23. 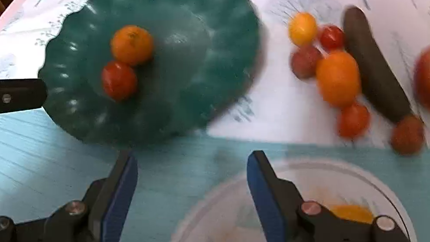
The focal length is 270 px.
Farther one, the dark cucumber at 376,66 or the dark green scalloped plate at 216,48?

dark green scalloped plate

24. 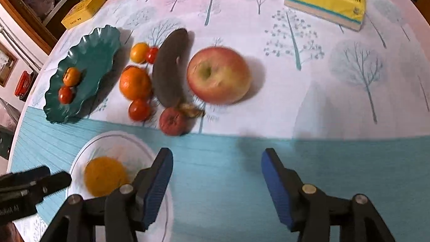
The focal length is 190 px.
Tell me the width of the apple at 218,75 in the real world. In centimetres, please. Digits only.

6.8

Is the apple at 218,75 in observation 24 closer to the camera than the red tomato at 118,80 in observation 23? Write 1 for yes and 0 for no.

1

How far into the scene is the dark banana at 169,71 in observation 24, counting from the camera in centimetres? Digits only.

23.4

